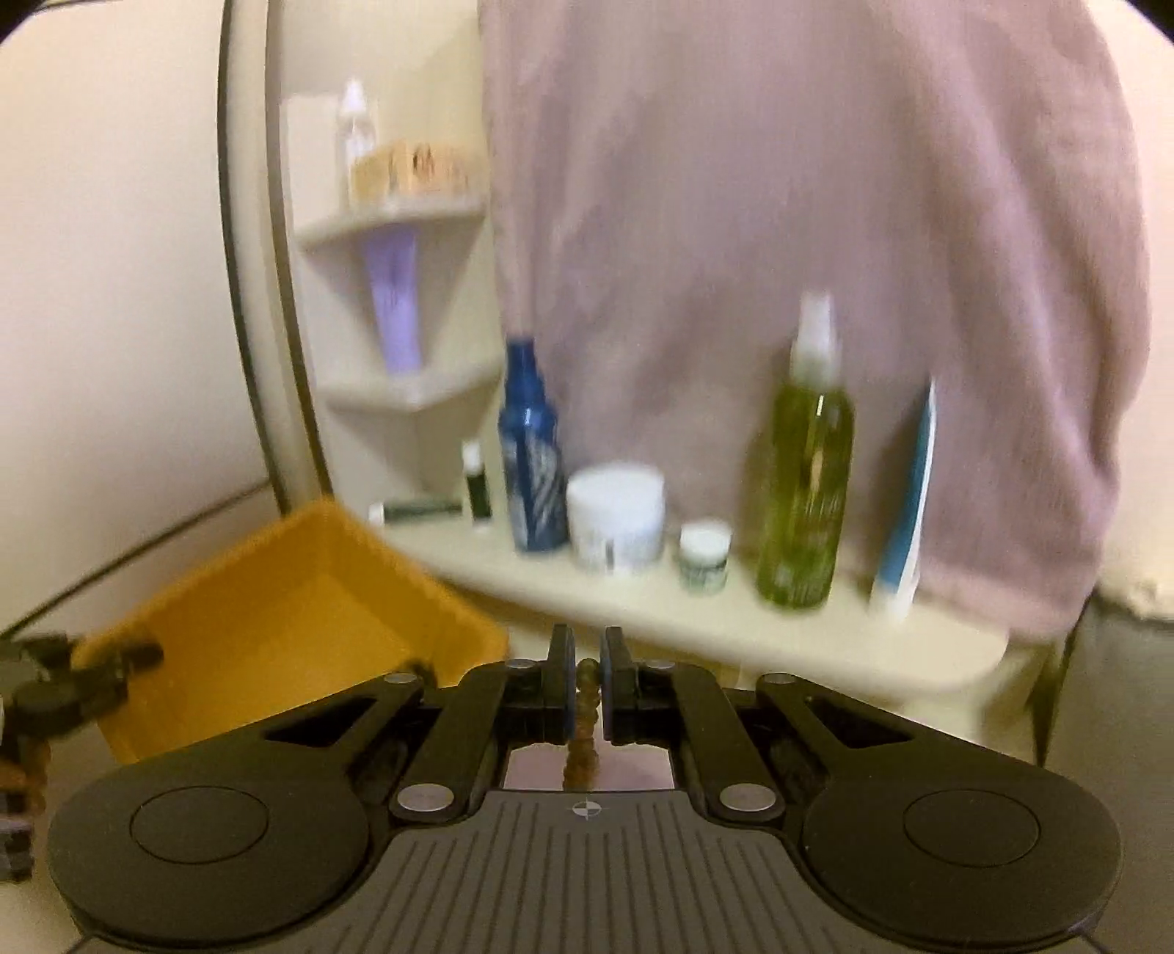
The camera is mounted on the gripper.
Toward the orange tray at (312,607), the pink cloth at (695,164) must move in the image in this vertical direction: down.
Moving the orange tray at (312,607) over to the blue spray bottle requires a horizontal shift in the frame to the right.
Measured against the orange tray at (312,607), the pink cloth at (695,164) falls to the right in the image.
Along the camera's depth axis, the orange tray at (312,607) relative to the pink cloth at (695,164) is farther.
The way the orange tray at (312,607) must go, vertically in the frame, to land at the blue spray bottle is up.
